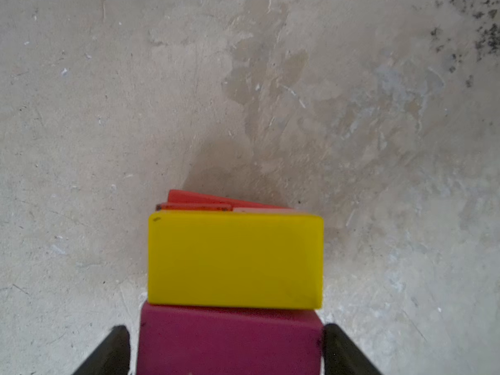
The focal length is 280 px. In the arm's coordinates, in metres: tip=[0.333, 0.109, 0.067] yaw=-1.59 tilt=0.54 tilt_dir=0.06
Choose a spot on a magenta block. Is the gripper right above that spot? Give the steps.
Magenta block: pixel (227, 361)
Where the gripper would land: (221, 343)
Gap right in the picture ≈ 0.003 m
Gap up in the picture ≈ -0.003 m
Picture right, in the arm's axes = (cos(yaw), sin(yaw)) = (cos(-1.59), sin(-1.59)) = (-0.019, -1.000)
Picture up, in the arm's axes = (-sin(yaw), cos(yaw)) = (1.000, -0.019)
Move = gap right · picture right + gap up · picture up = 0.003 · (-0.019, -1.000) + (-0.003) · (1.000, -0.019) = (-0.003, -0.003) m
Target = tip + move = (0.333, 0.109) + (-0.003, -0.003) = (0.330, 0.106) m
Length of the move = √((-0.003)² + (-0.003)²) = 0.004 m
Lined up (within 0.02 m)? 0.004 < 0.02, so yes
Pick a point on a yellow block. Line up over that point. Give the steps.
Yellow block: pixel (234, 260)
Where the gripper would land: (221, 343)
Gap right in the picture ≈ 0.004 m
Gap up in the picture ≈ 0.027 m
Picture right, in the arm's axes = (cos(yaw), sin(yaw)) = (cos(-1.59), sin(-1.59)) = (-0.019, -1.000)
Picture up, in the arm's axes = (-sin(yaw), cos(yaw)) = (1.000, -0.019)
Move = gap right · picture right + gap up · picture up = 0.004 · (-0.019, -1.000) + 0.027 · (1.000, -0.019) = (0.027, -0.005) m
Target = tip + move = (0.333, 0.109) + (0.027, -0.005) = (0.360, 0.104) m
Length of the move = √(0.027² + (-0.005)²) = 0.027 m
Lined up before the move (within 0.02 m)? 0.027 ≥ 0.02, so no
